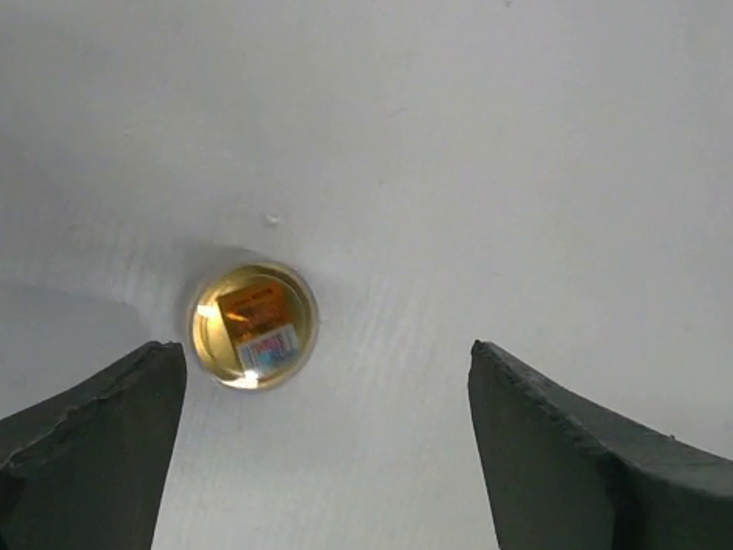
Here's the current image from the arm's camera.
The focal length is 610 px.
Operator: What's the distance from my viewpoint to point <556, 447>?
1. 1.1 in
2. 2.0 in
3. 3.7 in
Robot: 3
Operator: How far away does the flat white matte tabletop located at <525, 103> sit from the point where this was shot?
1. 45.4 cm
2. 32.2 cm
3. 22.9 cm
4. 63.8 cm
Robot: 3
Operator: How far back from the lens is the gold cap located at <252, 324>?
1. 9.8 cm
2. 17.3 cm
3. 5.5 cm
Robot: 2
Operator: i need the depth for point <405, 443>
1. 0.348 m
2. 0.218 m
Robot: 2
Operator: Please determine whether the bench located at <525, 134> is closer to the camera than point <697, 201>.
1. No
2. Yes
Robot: 2
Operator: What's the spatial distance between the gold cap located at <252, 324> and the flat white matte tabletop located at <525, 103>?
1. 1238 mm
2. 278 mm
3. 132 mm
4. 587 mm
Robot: 3
